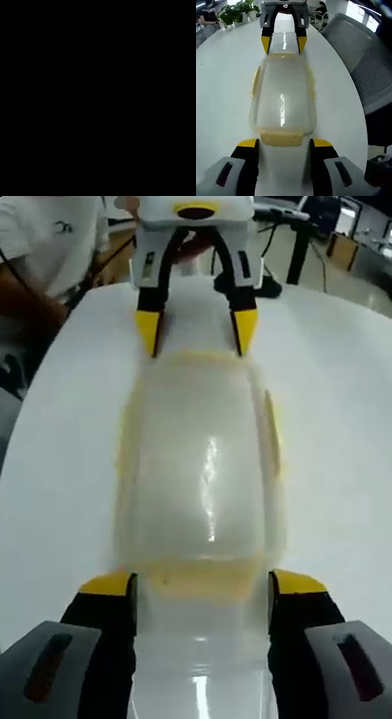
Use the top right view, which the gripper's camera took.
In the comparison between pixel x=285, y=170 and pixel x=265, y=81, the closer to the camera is pixel x=285, y=170.
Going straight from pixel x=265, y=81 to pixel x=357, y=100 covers 8.5 in.
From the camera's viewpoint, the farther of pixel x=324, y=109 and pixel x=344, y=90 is pixel x=344, y=90.
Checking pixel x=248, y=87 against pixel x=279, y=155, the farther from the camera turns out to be pixel x=248, y=87.
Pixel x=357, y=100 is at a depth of 6.7 in.
